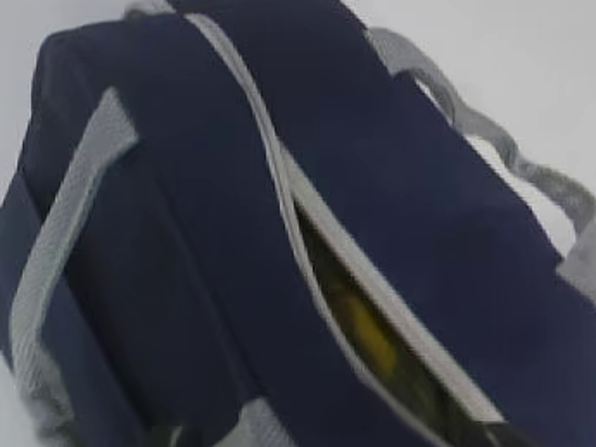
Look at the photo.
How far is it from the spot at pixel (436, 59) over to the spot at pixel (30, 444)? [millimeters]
~359 mm
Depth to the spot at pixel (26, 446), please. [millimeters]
~397 mm
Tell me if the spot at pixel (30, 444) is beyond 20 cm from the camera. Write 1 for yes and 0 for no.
1
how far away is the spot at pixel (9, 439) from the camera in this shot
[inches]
~15.6 in
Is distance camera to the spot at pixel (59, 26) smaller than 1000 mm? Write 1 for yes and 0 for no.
1
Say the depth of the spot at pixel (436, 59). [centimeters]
~58.4 cm
